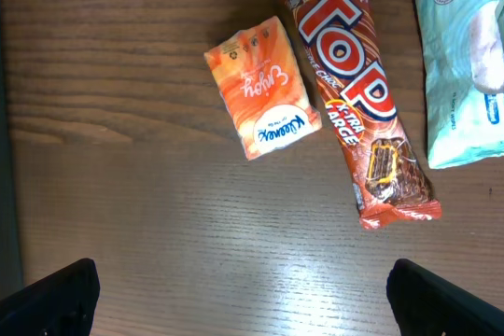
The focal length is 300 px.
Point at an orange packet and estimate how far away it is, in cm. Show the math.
Location: (253, 65)
Endpoints: (240, 32), (287, 144)
Span in pixels = sqrt((287 - 240)**2 + (144 - 32)**2) = 121 px
True span ~ 7.4 cm
Distance from the camera = focal length * true span / span in pixels = 300 * 7.4 / 121 = 18.3 cm
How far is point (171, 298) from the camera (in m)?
0.255
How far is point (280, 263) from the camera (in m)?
0.235
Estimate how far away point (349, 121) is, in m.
0.194
